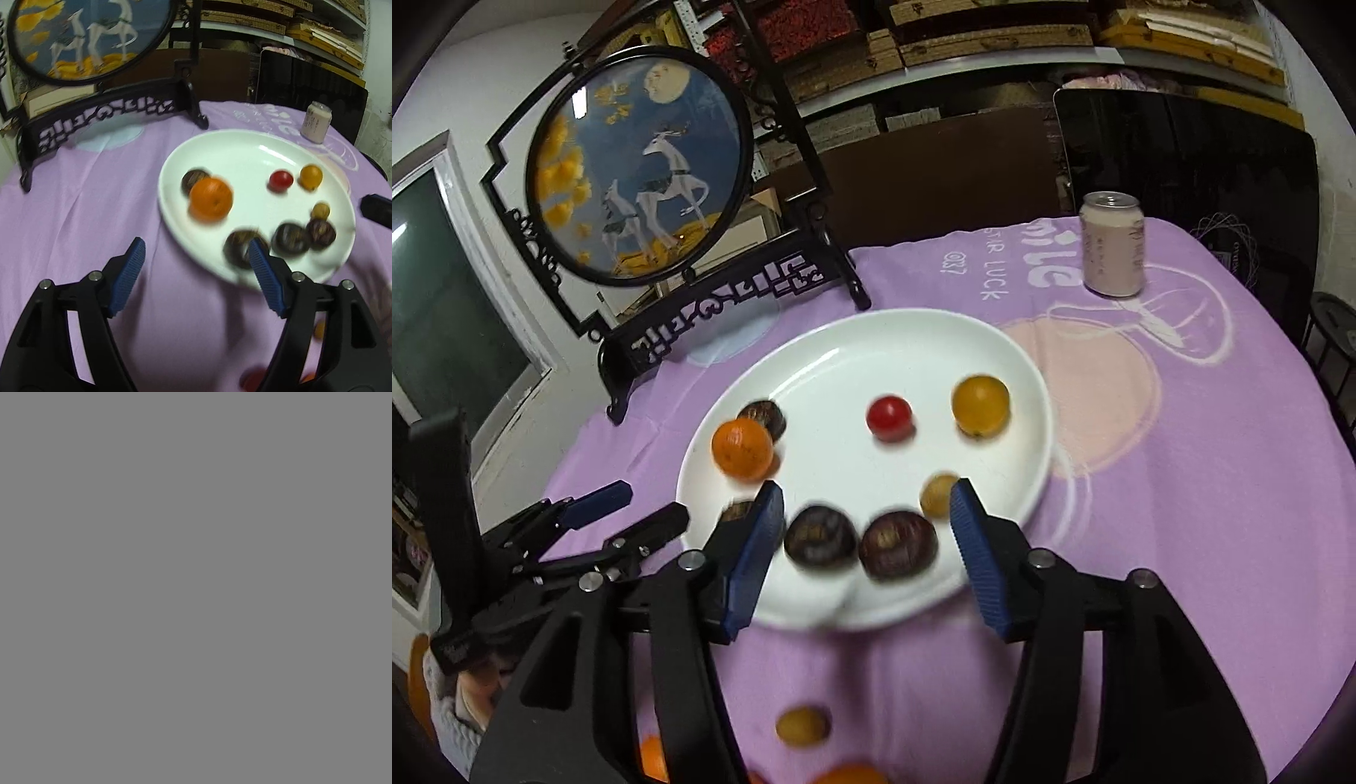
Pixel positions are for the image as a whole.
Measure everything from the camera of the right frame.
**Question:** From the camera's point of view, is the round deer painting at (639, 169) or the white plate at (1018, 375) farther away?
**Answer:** The round deer painting

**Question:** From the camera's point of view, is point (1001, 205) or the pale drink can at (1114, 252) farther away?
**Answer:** Point (1001, 205)

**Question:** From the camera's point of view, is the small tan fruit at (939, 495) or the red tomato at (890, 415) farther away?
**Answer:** The red tomato

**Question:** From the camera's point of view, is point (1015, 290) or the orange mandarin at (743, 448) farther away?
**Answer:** Point (1015, 290)

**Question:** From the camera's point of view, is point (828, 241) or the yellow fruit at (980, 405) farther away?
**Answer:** Point (828, 241)

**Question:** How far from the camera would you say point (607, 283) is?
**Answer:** 37.2 centimeters

